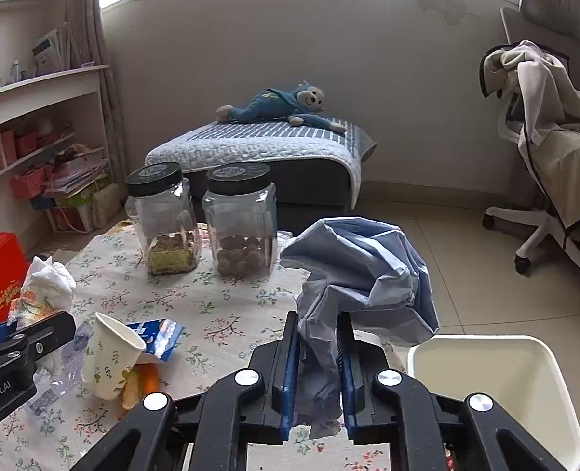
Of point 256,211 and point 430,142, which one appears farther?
point 430,142

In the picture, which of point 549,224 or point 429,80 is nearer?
point 549,224

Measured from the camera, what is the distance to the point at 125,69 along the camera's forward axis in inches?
44.14

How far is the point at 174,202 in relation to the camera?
41.4 cm

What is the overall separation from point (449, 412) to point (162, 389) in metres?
0.32

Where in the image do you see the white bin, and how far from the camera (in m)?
(504,382), 0.321 m

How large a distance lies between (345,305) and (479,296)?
0.85 m

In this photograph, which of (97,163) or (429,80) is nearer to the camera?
(429,80)

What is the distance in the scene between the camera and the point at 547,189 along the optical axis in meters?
0.60

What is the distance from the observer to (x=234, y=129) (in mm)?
870

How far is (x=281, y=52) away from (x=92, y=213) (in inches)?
42.80

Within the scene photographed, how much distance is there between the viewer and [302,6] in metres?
0.93

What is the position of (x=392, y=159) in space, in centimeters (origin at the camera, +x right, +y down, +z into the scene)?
(43.8, -33.7, 121.5)

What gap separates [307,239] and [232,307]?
0.31 m

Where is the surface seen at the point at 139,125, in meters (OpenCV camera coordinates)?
(-0.754, -0.542, 1.268)

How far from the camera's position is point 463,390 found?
34.9 centimetres

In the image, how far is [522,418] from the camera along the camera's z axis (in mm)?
272

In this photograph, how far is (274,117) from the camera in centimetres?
93.9
